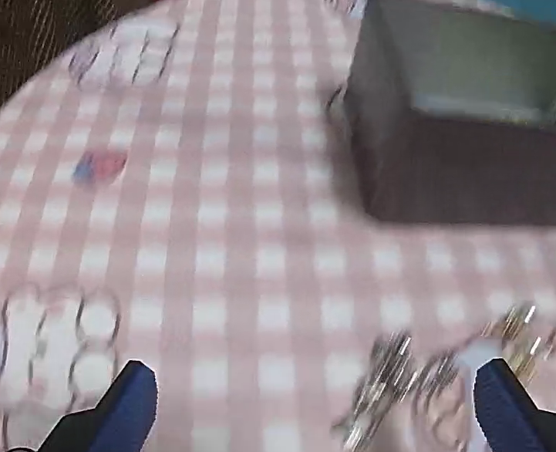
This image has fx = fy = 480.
Q: i need the depth for the spot at pixel 276,333
Options: 6.9 inches | 3.5 inches
A: 6.9 inches
Q: the spot at pixel 392,53 or the spot at pixel 32,411 nearer to camera
Options: the spot at pixel 32,411 | the spot at pixel 392,53
A: the spot at pixel 32,411
Q: Please tell me whether the spot at pixel 174,220 or the spot at pixel 528,61 is farther from the camera.
Options: the spot at pixel 528,61 | the spot at pixel 174,220
A: the spot at pixel 528,61
Q: Who is nearer to the camera, the spot at pixel 553,355 or the spot at pixel 284,21?
Options: the spot at pixel 284,21 | the spot at pixel 553,355
A: the spot at pixel 553,355
Q: What is the direct line distance between the spot at pixel 174,220 and the spot at pixel 553,355?
Options: 39.8 inches | 12.3 inches | 22.1 inches | 6.8 inches
A: 6.8 inches
Q: Checking: how far is the spot at pixel 284,21 from the spot at pixel 276,333?
Options: 5.8 inches | 20.8 inches | 13.6 inches | 8.8 inches
A: 8.8 inches
Q: In the actual world, the spot at pixel 32,411 is how far from the spot at pixel 528,61?
Options: 11.7 inches | 7.4 inches
A: 11.7 inches
